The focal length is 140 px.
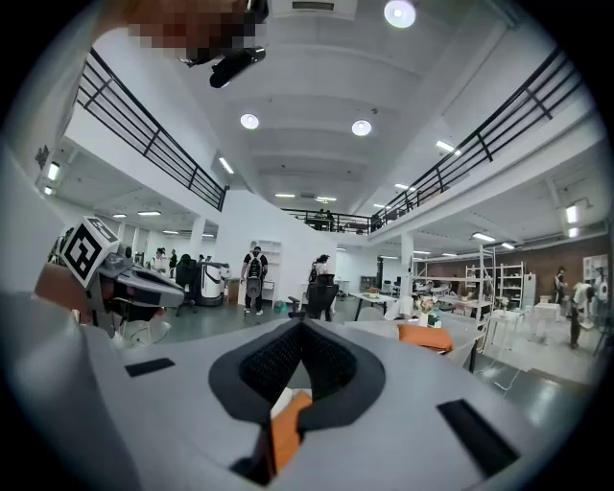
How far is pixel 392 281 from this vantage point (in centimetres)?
780.9

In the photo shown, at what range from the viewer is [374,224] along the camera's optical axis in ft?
19.62

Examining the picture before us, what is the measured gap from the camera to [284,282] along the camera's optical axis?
4052 mm

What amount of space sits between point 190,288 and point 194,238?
4.591ft

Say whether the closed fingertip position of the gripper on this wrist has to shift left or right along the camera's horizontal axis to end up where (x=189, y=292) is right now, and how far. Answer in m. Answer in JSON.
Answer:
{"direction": "left", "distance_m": 2.714}

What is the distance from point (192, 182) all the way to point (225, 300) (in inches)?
132.65

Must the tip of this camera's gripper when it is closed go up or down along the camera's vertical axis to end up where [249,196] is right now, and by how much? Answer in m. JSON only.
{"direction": "up", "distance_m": 1.752}

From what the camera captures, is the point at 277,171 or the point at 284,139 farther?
the point at 277,171

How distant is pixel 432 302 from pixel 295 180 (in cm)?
781.8

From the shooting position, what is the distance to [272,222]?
4308 mm

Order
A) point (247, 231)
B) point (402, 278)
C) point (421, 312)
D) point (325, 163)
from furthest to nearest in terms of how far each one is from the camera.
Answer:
point (325, 163) > point (247, 231) > point (402, 278) > point (421, 312)

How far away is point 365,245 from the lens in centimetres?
587.4

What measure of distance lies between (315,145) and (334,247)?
4.14 m

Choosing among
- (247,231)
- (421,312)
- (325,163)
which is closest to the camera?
(421,312)

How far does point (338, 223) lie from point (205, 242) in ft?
20.39

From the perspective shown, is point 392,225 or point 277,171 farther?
point 277,171

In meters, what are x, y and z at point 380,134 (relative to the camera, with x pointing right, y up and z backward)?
(2.683, 3.997, -4.003)

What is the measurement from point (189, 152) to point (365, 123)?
472.8cm

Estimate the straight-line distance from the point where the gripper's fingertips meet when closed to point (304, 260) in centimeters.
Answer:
412.5

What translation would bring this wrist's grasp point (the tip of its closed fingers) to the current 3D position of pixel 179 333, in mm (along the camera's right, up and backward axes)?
(-1827, -1210, -1443)

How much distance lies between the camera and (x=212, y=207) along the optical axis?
12.999 ft

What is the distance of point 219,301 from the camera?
3203 millimetres

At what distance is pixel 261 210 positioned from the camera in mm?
4363

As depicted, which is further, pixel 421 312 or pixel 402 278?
pixel 402 278

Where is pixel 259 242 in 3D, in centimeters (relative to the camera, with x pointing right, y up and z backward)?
(-132.7, 16.4, -417.1)

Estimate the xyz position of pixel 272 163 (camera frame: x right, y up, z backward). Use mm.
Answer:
(-1480, 3967, -6178)

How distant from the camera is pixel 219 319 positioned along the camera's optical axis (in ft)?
7.86
